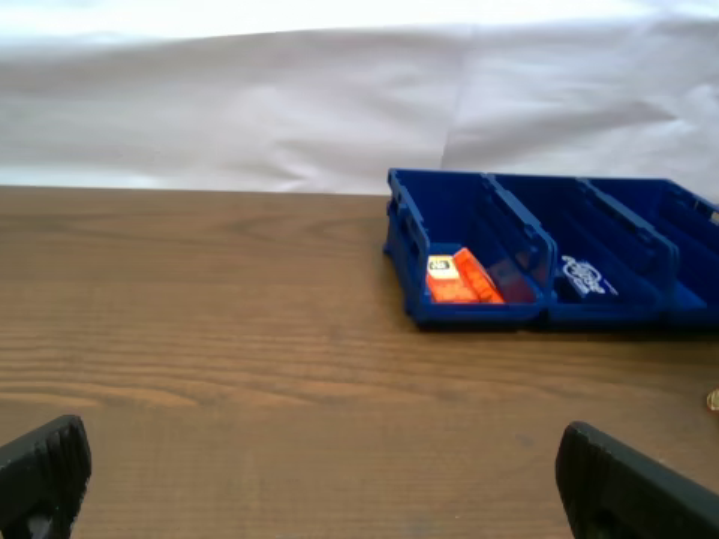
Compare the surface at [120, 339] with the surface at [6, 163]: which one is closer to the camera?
the surface at [120, 339]
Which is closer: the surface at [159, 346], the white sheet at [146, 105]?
the surface at [159, 346]
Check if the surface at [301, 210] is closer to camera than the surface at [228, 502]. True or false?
false
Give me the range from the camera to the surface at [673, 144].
0.679 metres
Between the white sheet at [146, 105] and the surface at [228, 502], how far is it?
0.462 metres
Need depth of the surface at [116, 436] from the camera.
0.285 metres
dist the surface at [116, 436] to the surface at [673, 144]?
0.737 metres
